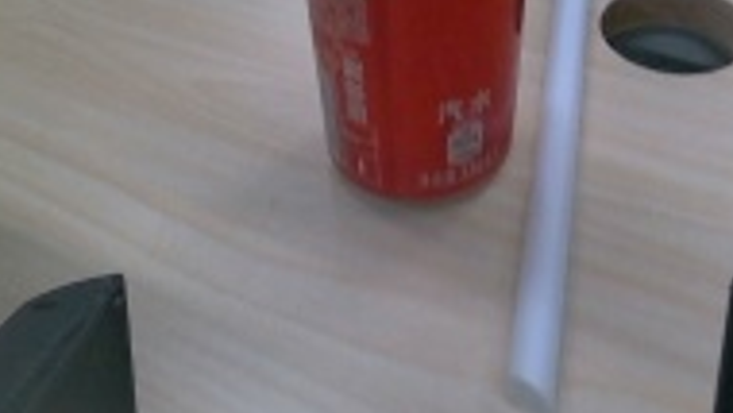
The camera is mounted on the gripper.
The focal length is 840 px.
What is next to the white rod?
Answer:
A red can is next to the white rod.
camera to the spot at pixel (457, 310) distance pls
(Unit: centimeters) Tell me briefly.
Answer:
Around 22.5 centimeters.
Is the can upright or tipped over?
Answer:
Upright
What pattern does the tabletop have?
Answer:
Light wood grain
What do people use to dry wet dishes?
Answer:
A dish towel
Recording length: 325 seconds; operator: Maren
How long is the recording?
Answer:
The recording is 325 seconds long.
